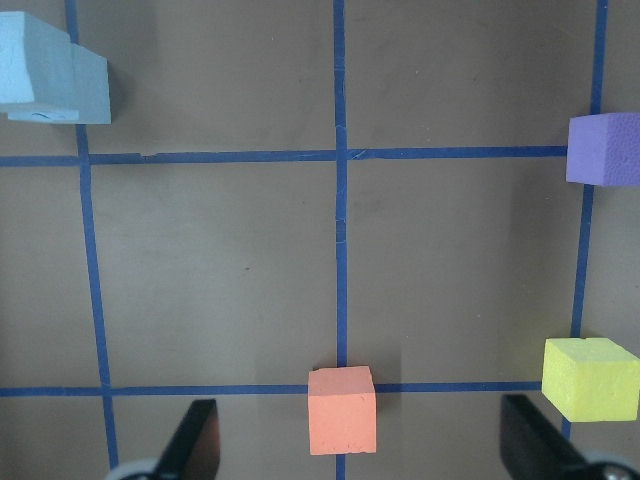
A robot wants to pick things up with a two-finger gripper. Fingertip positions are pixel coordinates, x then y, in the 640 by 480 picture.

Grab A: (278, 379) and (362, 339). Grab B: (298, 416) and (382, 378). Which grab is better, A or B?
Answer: B

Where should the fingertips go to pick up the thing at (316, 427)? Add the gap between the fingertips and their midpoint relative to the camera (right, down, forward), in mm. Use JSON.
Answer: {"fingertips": [[298, 408], [383, 405]], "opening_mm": 82, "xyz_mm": [18, 162, 451]}

